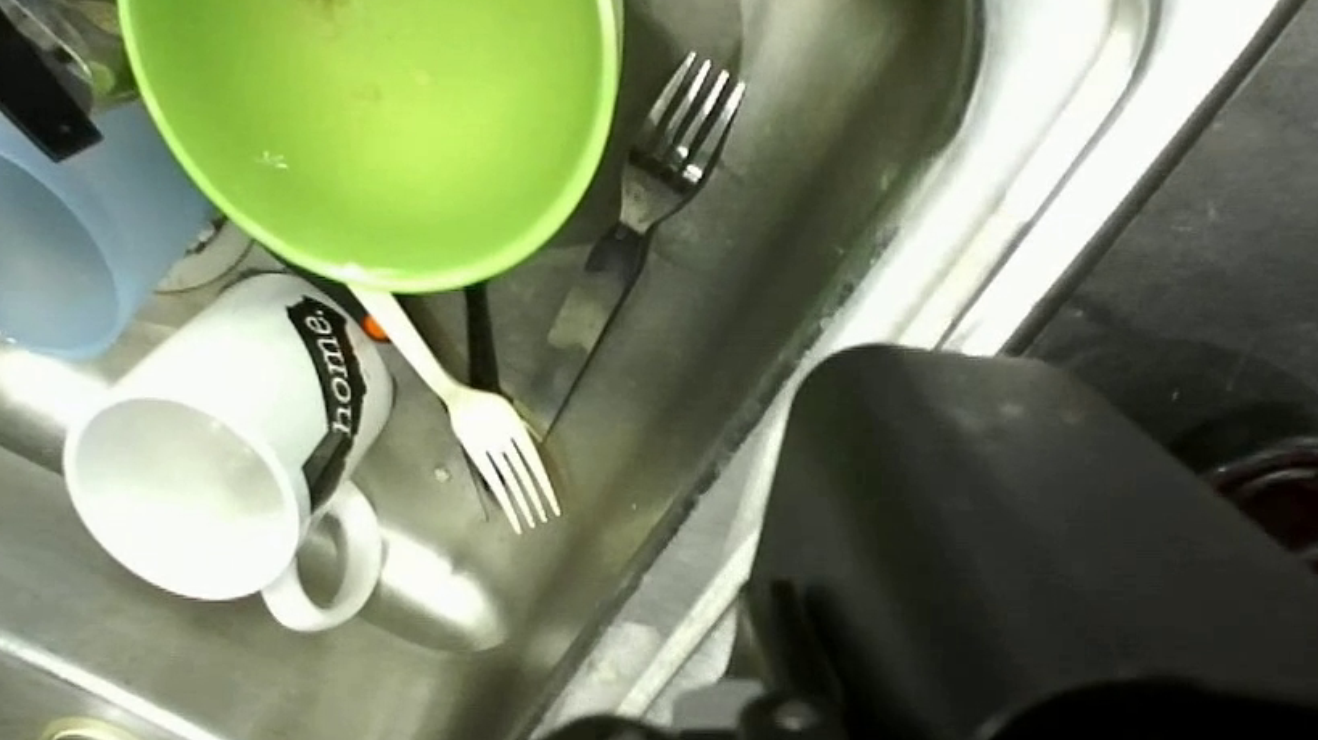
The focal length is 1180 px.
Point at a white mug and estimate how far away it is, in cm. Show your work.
Pixel: (227, 436)
Edges: (152, 583), (378, 357)
Size in pixels = √((378 - 152)² + (583 - 357)²) = 320 px
Real size ≈ 12.1 cm
Depth = focal length × real size / size in pixels = 1180 × 12.1 / 320 = 44.6 cm
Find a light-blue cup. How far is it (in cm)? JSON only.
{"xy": [49, 240], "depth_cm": 43.4}
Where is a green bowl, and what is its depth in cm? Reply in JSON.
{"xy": [377, 90], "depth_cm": 38.4}
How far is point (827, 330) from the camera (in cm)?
29.8
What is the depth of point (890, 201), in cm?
28.3
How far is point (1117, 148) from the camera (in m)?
0.259
